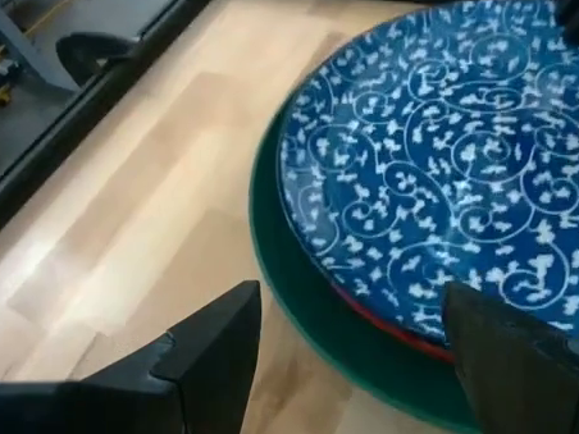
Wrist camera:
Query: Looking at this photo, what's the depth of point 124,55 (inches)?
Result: Looks like 13.8 inches.
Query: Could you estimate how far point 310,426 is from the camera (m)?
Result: About 0.186 metres from the camera.
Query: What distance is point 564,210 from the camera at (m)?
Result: About 0.175 metres from the camera.
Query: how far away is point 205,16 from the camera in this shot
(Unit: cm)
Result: Approximately 39.7 centimetres.
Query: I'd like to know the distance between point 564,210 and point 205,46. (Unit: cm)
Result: Roughly 31.1 centimetres in a straight line.
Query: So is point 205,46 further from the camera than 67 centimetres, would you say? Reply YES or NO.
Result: NO.
